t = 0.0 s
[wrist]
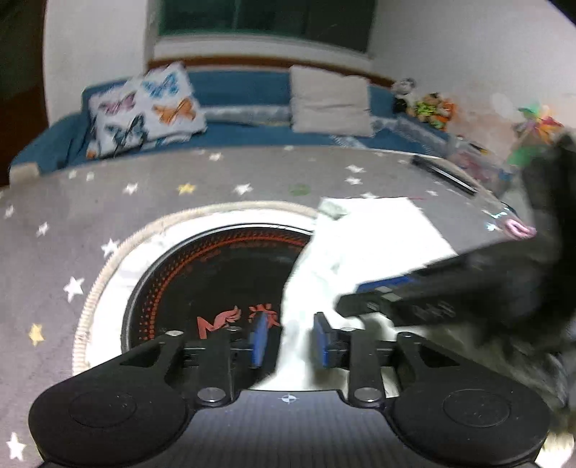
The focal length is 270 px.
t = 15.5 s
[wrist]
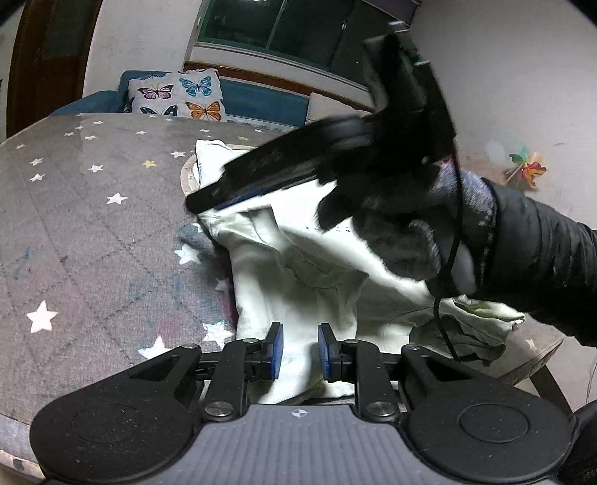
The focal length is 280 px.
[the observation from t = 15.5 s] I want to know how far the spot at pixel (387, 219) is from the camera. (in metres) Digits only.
0.16
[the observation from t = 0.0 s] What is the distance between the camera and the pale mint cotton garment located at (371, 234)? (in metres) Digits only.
0.29
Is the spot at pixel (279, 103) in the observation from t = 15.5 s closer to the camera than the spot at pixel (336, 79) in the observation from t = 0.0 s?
no
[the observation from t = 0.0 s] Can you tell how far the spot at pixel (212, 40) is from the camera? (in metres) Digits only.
1.63
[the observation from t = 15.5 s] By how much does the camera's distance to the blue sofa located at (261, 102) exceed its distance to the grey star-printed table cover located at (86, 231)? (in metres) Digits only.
1.53
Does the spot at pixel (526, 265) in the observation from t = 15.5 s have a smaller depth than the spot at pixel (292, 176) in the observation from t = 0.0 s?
yes
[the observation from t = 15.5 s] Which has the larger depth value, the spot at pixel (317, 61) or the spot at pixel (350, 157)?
spot at pixel (317, 61)
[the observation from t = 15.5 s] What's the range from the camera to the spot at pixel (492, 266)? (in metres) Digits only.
0.17
